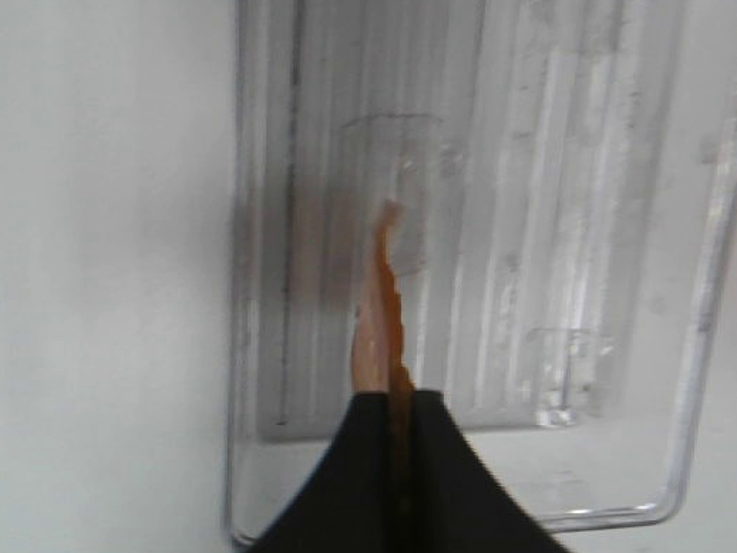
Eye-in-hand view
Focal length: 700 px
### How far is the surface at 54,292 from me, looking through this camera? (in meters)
Its depth is about 0.209 m.

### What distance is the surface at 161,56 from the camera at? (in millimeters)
197 mm.

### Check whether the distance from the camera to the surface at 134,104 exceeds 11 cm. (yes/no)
yes

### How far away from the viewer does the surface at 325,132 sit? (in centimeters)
Depth: 21.1 cm.

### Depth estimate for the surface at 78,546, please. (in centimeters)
Roughly 23.0 cm.

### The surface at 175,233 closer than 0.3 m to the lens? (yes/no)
yes

